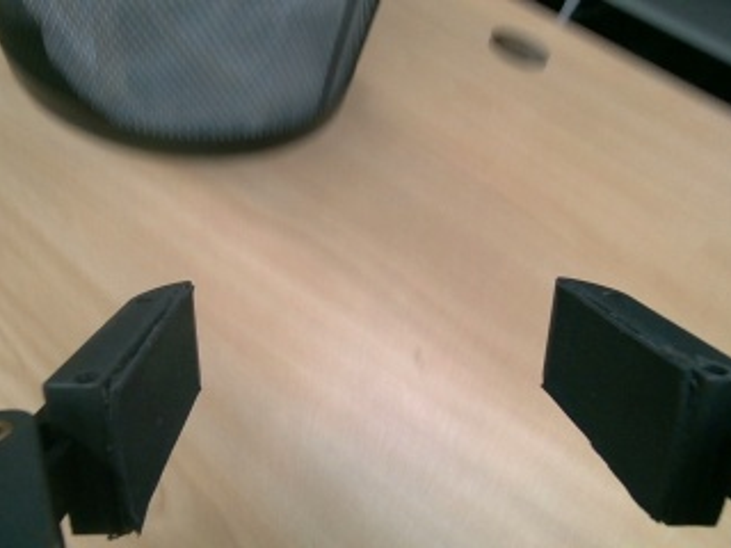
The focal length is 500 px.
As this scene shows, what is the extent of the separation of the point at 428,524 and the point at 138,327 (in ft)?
0.43

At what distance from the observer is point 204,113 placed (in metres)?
0.21

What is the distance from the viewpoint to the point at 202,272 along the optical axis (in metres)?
0.20

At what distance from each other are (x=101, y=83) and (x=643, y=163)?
12.92 inches

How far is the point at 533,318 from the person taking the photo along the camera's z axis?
0.23 m

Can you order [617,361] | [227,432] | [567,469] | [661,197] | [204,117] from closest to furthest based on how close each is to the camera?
[617,361]
[227,432]
[567,469]
[204,117]
[661,197]

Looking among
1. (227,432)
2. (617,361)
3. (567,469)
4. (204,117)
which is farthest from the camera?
(204,117)

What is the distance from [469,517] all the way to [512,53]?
340 mm

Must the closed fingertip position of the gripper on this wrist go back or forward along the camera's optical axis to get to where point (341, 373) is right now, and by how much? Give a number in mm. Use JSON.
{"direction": "forward", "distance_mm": 79}

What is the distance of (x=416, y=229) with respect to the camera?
24.8 cm

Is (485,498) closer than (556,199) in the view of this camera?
Yes

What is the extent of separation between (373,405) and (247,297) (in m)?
0.07

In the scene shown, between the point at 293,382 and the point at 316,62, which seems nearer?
the point at 293,382

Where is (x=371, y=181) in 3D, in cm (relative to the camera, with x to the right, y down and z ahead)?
(0.2, -4.8, 25.9)

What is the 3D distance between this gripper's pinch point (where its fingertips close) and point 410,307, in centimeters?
10.8

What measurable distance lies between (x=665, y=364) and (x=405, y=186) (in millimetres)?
202

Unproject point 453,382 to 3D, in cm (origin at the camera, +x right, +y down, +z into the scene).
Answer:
(3.5, 4.4, 20.3)

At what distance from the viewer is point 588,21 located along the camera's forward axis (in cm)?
183.0

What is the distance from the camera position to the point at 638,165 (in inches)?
13.36

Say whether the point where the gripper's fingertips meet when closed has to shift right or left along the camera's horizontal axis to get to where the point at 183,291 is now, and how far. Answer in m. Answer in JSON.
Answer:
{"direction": "left", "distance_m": 0.037}

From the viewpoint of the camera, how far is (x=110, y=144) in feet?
0.74

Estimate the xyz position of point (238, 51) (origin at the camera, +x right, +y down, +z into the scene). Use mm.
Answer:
(-52, -90, 197)

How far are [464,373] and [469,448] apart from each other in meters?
0.03

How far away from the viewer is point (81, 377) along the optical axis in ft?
0.21

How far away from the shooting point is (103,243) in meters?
0.20

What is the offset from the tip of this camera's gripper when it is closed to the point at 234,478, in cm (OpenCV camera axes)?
(-4.4, 5.8, 4.6)

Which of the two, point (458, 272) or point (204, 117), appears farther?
point (458, 272)
